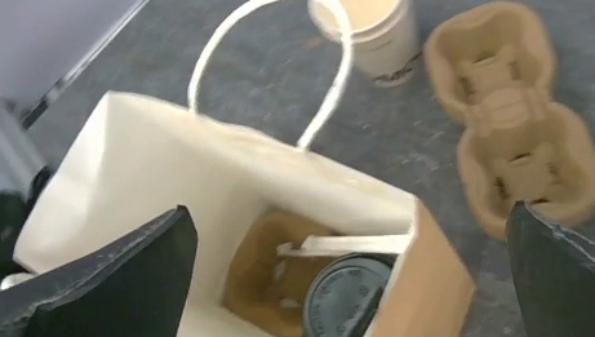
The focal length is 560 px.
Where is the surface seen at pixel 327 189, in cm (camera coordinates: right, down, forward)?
(2.0, 1.3, 34.9)

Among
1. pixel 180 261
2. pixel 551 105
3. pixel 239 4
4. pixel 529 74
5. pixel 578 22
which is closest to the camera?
pixel 180 261

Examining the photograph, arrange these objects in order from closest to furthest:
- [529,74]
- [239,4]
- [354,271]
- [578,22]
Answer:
[354,271]
[529,74]
[578,22]
[239,4]

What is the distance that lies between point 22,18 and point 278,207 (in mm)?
503

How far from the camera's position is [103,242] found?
38.7cm

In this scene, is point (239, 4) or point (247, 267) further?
point (239, 4)

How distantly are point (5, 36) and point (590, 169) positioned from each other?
2.480 feet

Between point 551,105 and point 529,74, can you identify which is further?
point 529,74

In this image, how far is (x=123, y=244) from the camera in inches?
4.73

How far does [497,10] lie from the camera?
492 millimetres

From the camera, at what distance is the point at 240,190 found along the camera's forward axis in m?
0.48

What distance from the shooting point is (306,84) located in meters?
0.64

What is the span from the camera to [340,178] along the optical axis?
307mm

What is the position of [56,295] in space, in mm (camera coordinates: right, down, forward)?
(-38, 20, 93)

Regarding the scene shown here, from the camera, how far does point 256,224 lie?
0.54 meters

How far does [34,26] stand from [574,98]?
713 millimetres

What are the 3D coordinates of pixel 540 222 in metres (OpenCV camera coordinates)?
(0.056, 0.013, 0.124)

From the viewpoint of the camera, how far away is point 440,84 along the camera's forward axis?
1.595 ft

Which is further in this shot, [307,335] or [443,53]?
[443,53]

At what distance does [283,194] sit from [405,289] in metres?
0.19

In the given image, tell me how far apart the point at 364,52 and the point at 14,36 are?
1.770 feet

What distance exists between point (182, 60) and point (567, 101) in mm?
468

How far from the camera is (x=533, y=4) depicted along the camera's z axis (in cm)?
55.9
